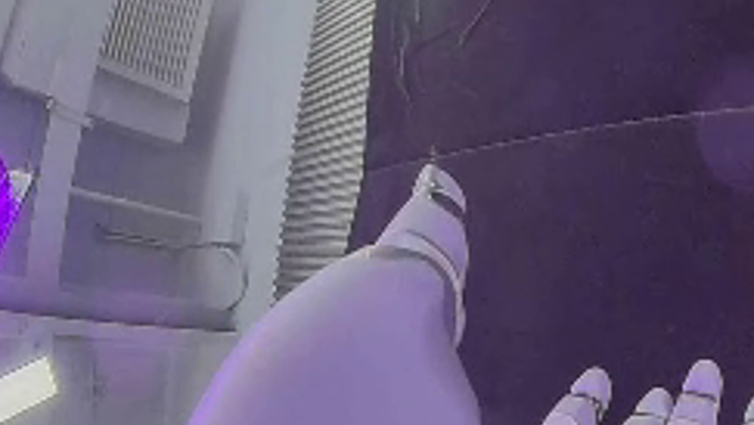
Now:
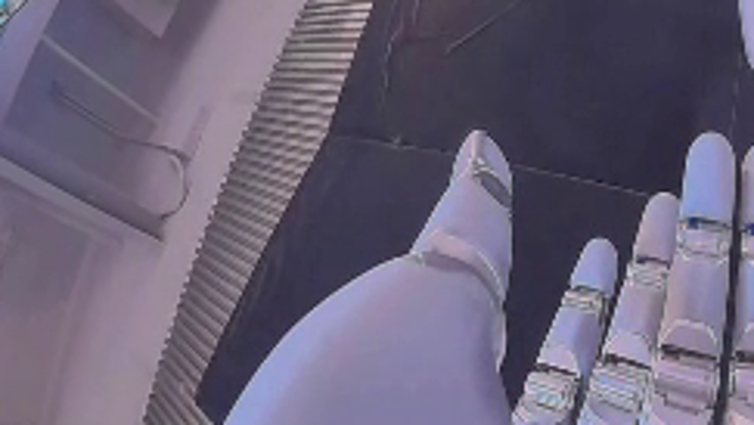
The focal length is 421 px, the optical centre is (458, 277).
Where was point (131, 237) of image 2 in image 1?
[205, 339]
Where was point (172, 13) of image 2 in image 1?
[187, 116]
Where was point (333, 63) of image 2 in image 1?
[351, 99]
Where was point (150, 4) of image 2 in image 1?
[164, 116]
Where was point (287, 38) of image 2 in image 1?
[301, 93]
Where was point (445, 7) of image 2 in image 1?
out of view
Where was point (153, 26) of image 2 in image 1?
[173, 134]
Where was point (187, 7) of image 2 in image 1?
[200, 104]
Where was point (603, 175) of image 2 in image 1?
[657, 110]
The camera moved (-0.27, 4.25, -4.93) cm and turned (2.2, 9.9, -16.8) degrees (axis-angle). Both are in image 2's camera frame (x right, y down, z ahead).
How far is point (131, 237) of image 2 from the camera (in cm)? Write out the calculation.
Same point in image 1: (205, 339)
Lens distortion: too large to triangulate
Depth by eye ≈ 147.7 cm
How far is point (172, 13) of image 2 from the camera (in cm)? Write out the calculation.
Same point in image 1: (187, 116)
Lens distortion: too large to triangulate
Depth by eye ≈ 155.8 cm
